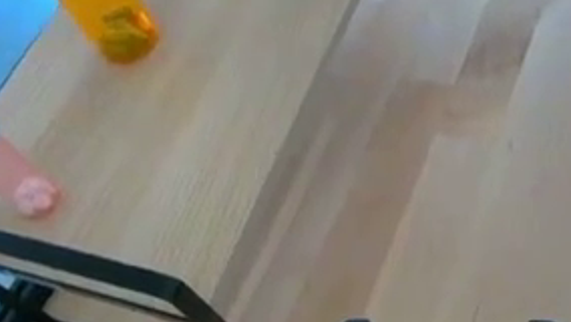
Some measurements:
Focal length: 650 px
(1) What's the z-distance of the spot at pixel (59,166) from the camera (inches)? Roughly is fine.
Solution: 15 in
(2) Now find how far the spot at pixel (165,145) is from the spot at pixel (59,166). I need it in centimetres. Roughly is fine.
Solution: 6 cm
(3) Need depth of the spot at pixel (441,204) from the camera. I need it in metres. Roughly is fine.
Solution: 0.47 m
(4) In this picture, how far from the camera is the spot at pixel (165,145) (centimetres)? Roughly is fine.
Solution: 38 cm
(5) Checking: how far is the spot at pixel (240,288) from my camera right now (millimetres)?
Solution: 481 mm
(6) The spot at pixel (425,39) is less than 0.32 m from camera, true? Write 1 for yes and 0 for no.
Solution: 0
